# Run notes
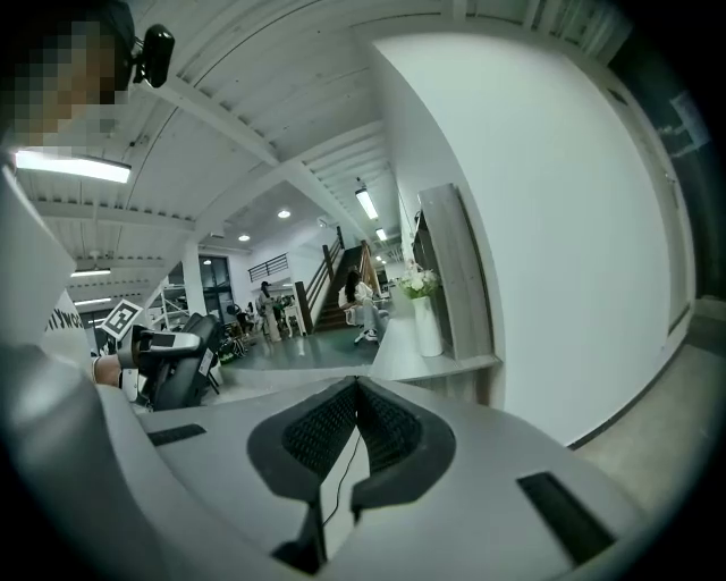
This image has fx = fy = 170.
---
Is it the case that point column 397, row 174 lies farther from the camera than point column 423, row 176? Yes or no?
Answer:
Yes
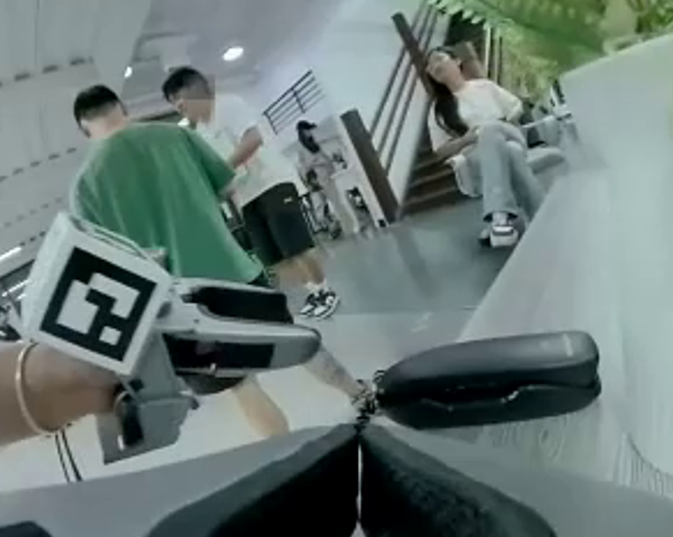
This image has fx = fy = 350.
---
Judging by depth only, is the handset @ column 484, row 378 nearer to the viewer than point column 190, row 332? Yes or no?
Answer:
No
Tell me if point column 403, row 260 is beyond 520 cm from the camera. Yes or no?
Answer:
No
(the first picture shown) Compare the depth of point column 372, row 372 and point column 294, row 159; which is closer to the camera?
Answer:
Point column 372, row 372 is in front.
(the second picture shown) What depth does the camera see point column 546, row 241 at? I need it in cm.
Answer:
It's about 52.7 cm away.
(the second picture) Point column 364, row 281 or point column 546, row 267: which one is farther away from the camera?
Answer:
Probably point column 364, row 281.
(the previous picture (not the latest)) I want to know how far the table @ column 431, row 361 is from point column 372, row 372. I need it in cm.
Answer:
Straight line: 22.7 cm.
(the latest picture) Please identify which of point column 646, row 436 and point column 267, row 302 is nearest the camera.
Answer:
Closer: point column 646, row 436
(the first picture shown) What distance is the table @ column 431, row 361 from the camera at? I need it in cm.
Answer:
The depth is 59.0 cm.
